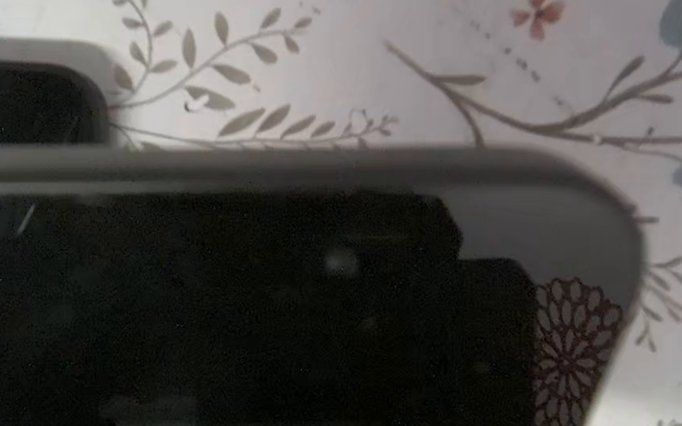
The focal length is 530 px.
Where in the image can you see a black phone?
(243, 290)

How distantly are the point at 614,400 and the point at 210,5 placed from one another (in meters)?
0.143

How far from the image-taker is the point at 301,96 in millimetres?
142

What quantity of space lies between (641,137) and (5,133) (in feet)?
0.523

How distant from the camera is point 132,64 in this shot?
5.52 inches

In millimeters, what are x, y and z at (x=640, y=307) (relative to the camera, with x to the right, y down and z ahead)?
(75, 24, 147)

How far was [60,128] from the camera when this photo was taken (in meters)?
0.130

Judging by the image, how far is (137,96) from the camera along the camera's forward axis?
5.54 inches

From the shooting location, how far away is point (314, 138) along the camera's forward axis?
14.3 centimetres

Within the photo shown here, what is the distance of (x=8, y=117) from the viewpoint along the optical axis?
130 mm

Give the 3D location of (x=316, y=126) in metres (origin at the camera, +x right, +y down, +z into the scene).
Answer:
(-0.007, -0.020, 0.143)

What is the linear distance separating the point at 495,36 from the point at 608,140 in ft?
0.120

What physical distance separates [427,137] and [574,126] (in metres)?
0.035

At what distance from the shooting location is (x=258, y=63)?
0.463ft

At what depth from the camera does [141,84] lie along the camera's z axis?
0.141m
